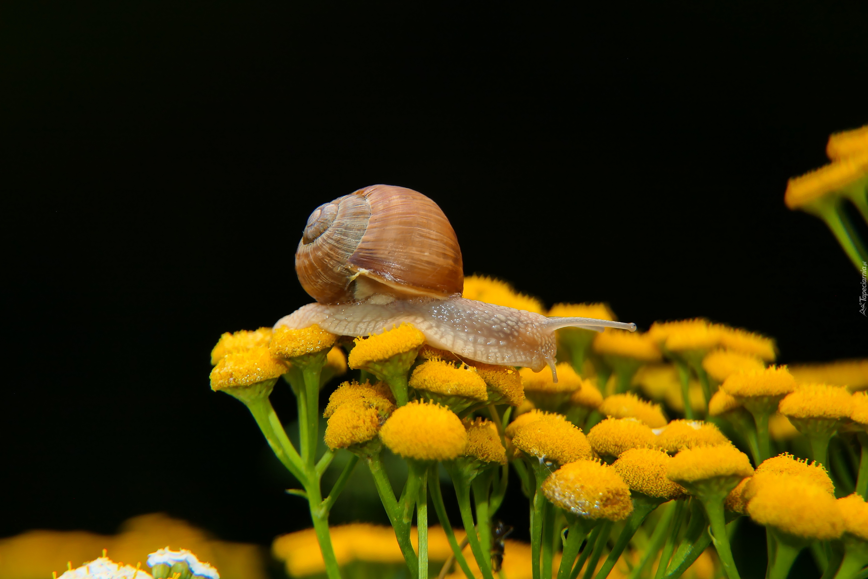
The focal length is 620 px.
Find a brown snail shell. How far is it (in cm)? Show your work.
Position in the image: (378, 247)
Opposite edges: (297, 251), (456, 246)
Span in pixels = sqrt((456 - 297)**2 + (251 - 246)**2) = 159 px
Real span ~ 2.1 cm
Depth = focal length * real span / span in pixels = 620 * 2.1 / 159 = 8.2 cm
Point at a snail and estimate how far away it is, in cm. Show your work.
Position in the image: (412, 281)
Opposite edges: (303, 234), (634, 331)
Span in pixels = sqrt((634 - 303)**2 + (331 - 234)**2) = 345 px
Real span ~ 4.6 cm
Depth = focal length * real span / span in pixels = 620 * 4.6 / 345 = 8.3 cm
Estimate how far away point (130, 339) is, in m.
0.107
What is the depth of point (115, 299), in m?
0.106
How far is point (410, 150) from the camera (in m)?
0.116
